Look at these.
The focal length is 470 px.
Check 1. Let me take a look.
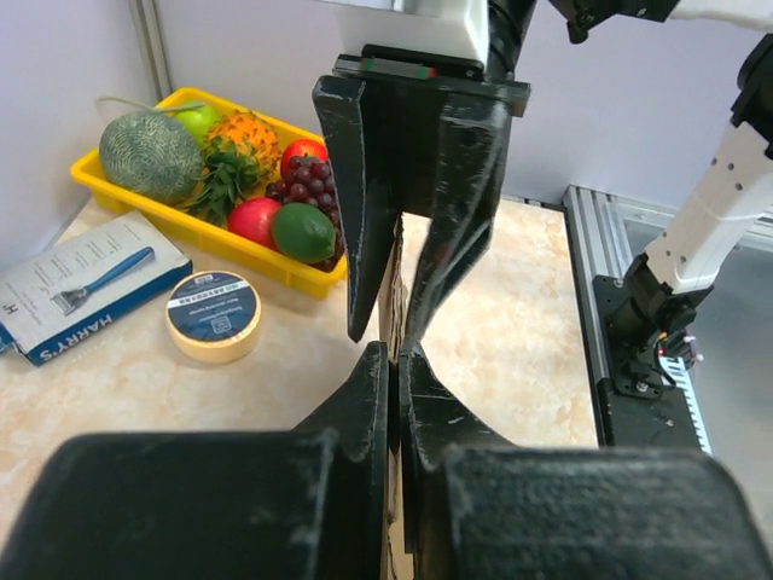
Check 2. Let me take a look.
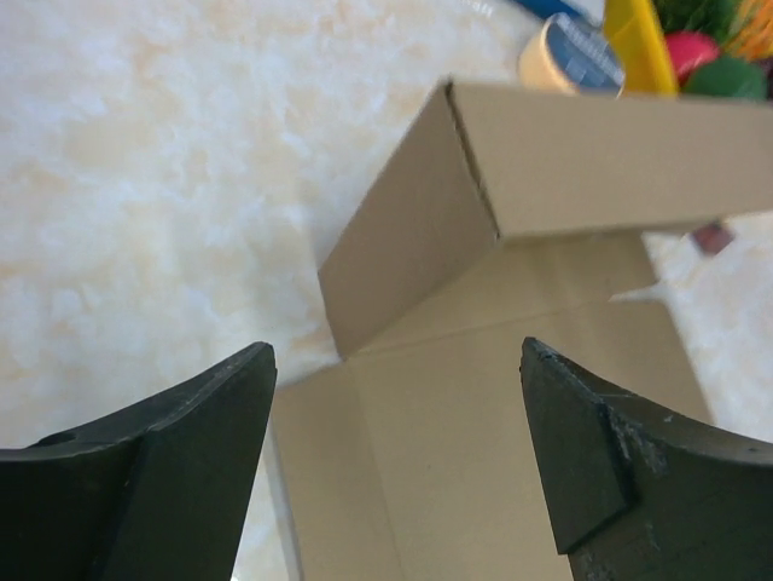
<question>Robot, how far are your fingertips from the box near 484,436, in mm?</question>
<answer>205</answer>
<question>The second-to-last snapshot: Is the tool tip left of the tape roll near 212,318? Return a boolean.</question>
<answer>false</answer>
